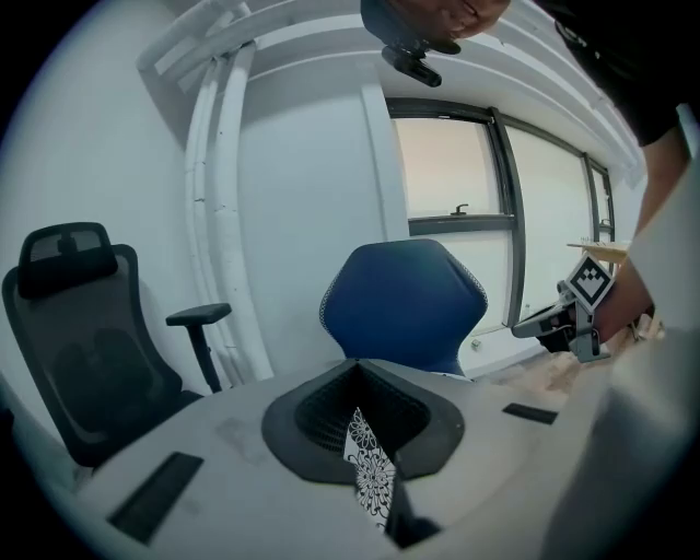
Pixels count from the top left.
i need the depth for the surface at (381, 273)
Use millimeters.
461
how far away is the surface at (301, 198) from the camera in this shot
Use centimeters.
62.2
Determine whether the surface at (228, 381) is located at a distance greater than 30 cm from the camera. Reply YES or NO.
YES
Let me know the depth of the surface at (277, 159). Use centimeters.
58.6
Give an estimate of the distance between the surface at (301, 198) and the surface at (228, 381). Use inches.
33.8
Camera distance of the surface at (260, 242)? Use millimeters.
661
